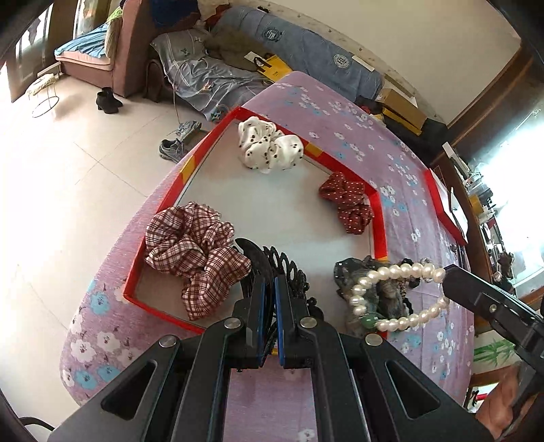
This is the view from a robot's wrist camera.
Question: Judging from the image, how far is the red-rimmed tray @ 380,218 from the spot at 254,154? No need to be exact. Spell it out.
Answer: twenty-one centimetres

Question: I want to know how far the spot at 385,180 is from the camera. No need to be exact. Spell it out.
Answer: forty-two centimetres

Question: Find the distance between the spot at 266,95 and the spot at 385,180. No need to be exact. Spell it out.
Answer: thirty-two centimetres

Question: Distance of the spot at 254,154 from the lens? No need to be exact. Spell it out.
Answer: twenty-one centimetres

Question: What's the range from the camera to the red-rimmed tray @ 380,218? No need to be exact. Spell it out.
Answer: twenty-nine centimetres

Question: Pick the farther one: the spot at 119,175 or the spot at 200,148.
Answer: the spot at 119,175

